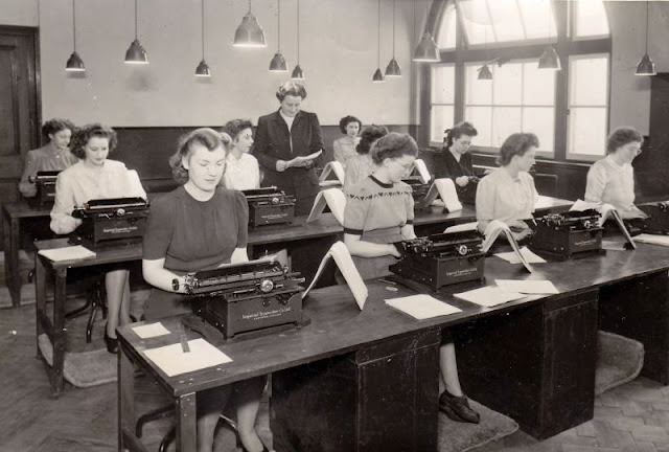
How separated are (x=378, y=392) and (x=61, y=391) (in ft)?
7.06

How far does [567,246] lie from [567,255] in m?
0.05

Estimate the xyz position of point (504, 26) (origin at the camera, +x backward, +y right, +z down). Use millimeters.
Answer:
(-9547, 2267, -2658)

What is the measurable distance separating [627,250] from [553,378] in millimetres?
1254

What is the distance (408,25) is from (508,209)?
6.96m

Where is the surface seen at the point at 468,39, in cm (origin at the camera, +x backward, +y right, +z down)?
(-1014, 190, -264)

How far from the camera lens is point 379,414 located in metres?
2.84

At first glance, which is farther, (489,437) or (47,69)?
(47,69)

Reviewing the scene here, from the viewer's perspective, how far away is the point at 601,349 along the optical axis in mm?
4531

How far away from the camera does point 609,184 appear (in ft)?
18.0

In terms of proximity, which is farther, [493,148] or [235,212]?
[493,148]

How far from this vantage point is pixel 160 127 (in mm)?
9234

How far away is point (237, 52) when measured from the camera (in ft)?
31.8

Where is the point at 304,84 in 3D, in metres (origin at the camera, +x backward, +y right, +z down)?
(-10.31, -0.43, -2.04)

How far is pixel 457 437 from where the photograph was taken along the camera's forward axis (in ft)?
11.4

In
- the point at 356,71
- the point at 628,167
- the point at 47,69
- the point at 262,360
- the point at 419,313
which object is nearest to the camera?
the point at 262,360

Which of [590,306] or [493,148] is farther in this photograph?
[493,148]

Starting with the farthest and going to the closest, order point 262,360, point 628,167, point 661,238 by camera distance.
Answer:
point 628,167
point 661,238
point 262,360

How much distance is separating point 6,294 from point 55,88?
3268mm

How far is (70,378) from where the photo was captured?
4188 mm

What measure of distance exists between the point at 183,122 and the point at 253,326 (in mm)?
7141

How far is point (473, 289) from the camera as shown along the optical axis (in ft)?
11.1

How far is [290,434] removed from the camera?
10.7 ft
